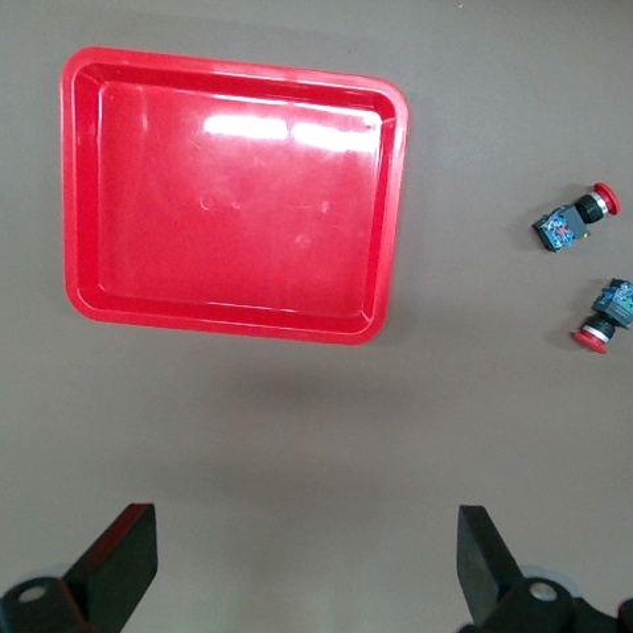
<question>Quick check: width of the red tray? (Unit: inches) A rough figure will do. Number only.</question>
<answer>13</answer>
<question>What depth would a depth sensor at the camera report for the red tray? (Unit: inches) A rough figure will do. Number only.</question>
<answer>21</answer>
